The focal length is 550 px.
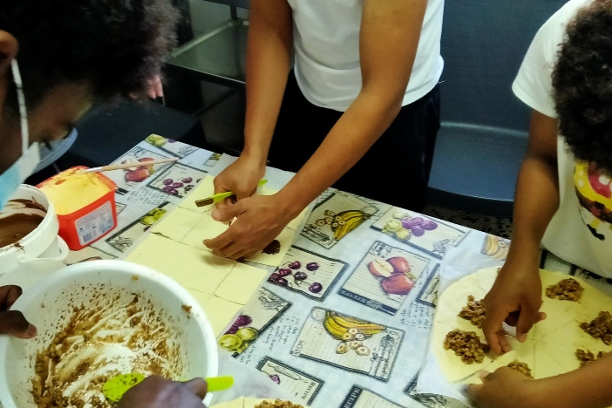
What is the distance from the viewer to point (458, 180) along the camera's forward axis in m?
1.55

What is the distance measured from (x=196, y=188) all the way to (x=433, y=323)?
53 centimetres

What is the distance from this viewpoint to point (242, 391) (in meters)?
0.73

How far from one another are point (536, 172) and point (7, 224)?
903 millimetres

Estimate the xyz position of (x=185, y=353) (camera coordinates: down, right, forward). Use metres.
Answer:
(0.21, -0.17, 0.75)

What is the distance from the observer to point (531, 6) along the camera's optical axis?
63.7 inches

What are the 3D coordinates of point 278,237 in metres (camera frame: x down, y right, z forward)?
(0.06, -0.05, 0.98)

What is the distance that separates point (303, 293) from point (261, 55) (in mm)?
536

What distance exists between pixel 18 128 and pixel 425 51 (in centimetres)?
84

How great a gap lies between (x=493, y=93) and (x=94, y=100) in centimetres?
147

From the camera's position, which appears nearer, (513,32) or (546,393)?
(546,393)

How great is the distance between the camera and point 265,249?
0.96 m

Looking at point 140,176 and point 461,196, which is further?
point 461,196

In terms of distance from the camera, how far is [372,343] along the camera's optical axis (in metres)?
0.80

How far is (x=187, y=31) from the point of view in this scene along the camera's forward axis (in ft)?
7.94

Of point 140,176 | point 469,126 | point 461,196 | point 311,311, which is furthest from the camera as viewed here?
point 469,126

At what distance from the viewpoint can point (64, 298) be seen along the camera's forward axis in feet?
2.50

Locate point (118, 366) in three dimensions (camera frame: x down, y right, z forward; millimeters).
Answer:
(240, -277, 792)

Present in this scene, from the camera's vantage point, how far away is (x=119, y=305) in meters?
0.80

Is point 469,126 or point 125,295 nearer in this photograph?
point 125,295

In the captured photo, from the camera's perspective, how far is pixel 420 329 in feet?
2.71

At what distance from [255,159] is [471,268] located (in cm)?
45

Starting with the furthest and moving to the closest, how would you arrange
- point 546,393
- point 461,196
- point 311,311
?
point 461,196, point 311,311, point 546,393
